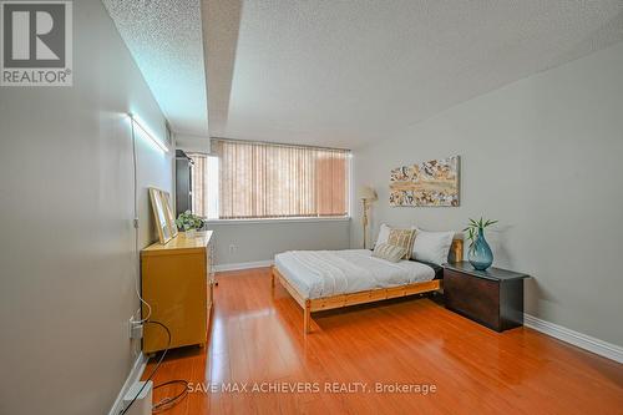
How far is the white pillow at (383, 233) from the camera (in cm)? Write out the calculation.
Edge pixels: (383, 223), (376, 246)
Real size ≈ 38.9 cm
Size in the image = sqrt((383 - 376)^2 + (246 - 223)^2) = 24 px
Focal length ≈ 240 px
Distance from the camera = focal length * real size / size in the image = 240 * 38.9 / 24 = 389.0 cm
